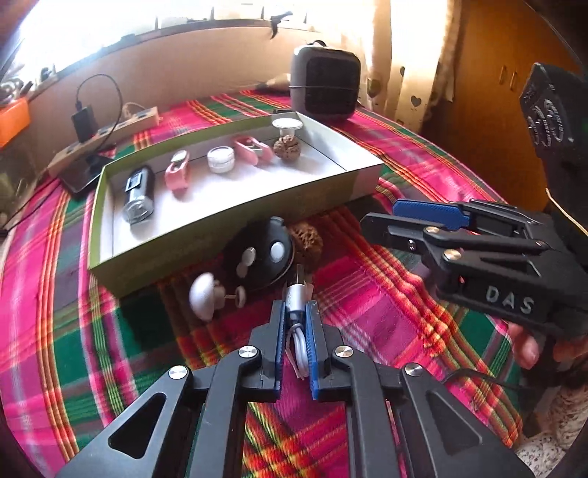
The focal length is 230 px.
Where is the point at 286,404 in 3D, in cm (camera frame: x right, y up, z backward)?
(-0.4, -7.8, -9.5)

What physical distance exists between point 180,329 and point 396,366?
0.422 feet

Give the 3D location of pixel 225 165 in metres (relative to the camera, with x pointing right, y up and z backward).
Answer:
(-0.067, 0.083, -0.204)

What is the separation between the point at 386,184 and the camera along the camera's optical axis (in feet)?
0.726

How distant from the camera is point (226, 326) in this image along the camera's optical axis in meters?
0.120

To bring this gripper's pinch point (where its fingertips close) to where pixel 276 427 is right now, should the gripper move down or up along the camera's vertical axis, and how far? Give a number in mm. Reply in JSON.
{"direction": "down", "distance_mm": 53}

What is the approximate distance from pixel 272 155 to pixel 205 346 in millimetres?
189

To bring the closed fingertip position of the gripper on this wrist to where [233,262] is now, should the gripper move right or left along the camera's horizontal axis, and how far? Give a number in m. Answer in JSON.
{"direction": "left", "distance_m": 0.037}

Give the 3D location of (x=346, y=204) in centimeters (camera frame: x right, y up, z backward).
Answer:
(4.6, 4.0, -19.2)

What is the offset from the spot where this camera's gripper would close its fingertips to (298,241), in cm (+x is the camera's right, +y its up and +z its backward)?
(0.3, 4.0, -0.2)

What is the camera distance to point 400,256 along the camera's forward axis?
0.533 feet

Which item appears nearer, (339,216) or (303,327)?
(303,327)

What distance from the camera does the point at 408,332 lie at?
0.406 ft

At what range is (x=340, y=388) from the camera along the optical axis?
6.3cm

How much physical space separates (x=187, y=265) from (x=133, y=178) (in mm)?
118

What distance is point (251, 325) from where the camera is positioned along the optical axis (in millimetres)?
122

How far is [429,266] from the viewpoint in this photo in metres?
0.090

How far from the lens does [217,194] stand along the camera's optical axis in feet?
0.618

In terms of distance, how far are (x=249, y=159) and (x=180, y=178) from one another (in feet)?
0.248

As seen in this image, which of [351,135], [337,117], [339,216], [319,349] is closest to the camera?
[319,349]

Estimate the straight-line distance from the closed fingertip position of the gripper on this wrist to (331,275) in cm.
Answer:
3.5

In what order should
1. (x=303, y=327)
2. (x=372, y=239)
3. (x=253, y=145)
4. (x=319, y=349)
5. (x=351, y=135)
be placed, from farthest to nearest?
(x=351, y=135) > (x=253, y=145) > (x=372, y=239) > (x=303, y=327) > (x=319, y=349)

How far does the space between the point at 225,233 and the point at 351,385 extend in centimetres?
11.1

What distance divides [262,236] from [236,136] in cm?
16.6

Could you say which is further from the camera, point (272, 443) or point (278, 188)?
point (278, 188)

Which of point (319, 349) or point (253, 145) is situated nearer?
point (319, 349)

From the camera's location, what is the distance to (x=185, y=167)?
7.21 inches
